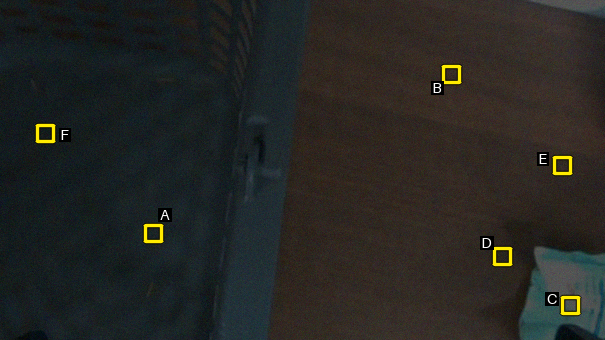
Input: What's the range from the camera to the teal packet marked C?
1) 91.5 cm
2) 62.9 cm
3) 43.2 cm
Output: 3)
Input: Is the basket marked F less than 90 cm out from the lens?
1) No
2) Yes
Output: 2)
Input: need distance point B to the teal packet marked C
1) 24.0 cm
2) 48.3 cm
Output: 1)
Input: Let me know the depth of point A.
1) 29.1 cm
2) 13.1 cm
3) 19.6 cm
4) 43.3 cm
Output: 4)
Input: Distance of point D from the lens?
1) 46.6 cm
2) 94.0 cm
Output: 1)
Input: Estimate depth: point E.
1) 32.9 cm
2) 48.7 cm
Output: 2)
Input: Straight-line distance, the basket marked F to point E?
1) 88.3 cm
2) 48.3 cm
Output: 2)
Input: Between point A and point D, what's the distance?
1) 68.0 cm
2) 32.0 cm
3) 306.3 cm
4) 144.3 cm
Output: 2)
